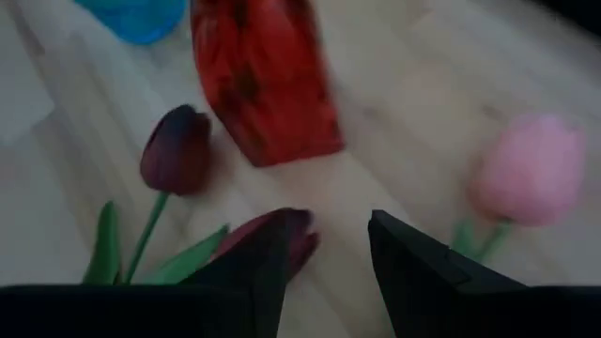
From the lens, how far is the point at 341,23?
183 mm

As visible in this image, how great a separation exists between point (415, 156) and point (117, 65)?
0.662ft

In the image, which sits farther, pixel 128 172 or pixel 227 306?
pixel 128 172

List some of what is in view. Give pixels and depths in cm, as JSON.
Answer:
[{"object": "red vase", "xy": [268, 84], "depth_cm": 11.1}]

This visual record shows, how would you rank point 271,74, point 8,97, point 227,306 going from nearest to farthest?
point 227,306 → point 271,74 → point 8,97

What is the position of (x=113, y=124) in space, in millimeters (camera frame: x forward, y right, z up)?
(192, -121, 29)

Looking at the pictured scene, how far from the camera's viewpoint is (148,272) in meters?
0.16

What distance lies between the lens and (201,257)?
0.15 meters

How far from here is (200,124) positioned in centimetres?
16.0

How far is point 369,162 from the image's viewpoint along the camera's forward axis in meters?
0.16

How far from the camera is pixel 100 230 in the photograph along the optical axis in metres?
0.17

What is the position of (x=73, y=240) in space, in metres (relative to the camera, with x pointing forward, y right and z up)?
(0.173, -0.133, -0.041)

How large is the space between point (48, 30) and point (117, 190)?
0.502 ft

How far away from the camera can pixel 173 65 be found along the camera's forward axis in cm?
19.7

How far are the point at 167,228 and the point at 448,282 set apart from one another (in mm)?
148

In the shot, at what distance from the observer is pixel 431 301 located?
0.212 ft
